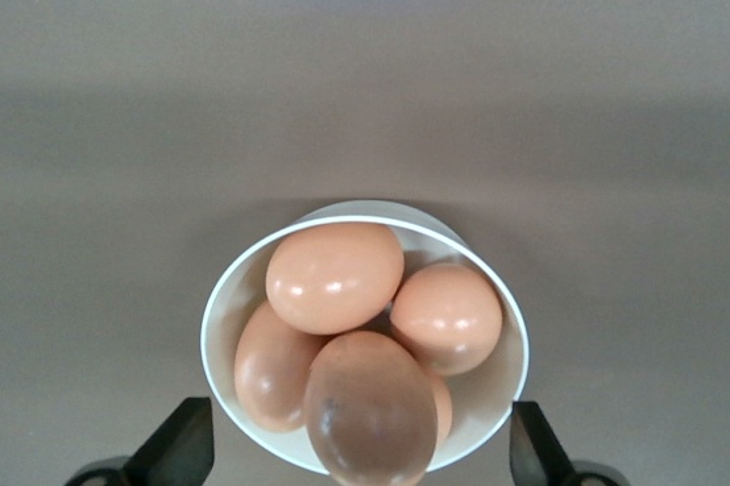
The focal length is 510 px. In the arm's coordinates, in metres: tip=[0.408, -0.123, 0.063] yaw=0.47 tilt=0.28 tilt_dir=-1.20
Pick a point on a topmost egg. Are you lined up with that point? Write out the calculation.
Topmost egg: pixel (372, 411)
Where the gripper would land: (366, 411)
Offset right in the picture ≈ 0.003 m
Offset up in the picture ≈ 0.005 m
Picture right, in the arm's axes = (cos(yaw), sin(yaw)) = (cos(0.47), sin(0.47)) = (0.892, 0.453)
Picture up, in the arm's axes = (-sin(yaw), cos(yaw)) = (-0.453, 0.892)
Move = offset right * picture right + offset up * picture up = 0.003 * (0.892, 0.453) + 0.005 * (-0.453, 0.892) = (0.000, 0.006) m
Target = tip + move = (0.408, -0.123) + (0.000, 0.006) = (0.408, -0.117) m
Length of the move = sqrt(0.000^2 + 0.006^2) = 0.006 m
Lined up (within 0.02 m)? 0.006 < 0.02, so yes
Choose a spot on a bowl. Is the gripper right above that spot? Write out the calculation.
Bowl: pixel (492, 402)
Where the gripper would land: (366, 411)
Offset right in the picture ≈ 0.046 m
Offset up in the picture ≈ -0.021 m
Picture right, in the arm's axes = (cos(yaw), sin(yaw)) = (cos(0.47), sin(0.47)) = (0.892, 0.453)
Picture up, in the arm's axes = (-sin(yaw), cos(yaw)) = (-0.453, 0.892)
Move = offset right * picture right + offset up * picture up = 0.046 * (0.892, 0.453) + (-0.021) * (-0.453, 0.892) = (0.051, 0.002) m
Target = tip + move = (0.408, -0.123) + (0.051, 0.002) = (0.459, -0.121) m
Length of the move = sqrt(0.051^2 + 0.002^2) = 0.051 m
Lined up (within 0.02 m)? 0.051 >= 0.02, so no
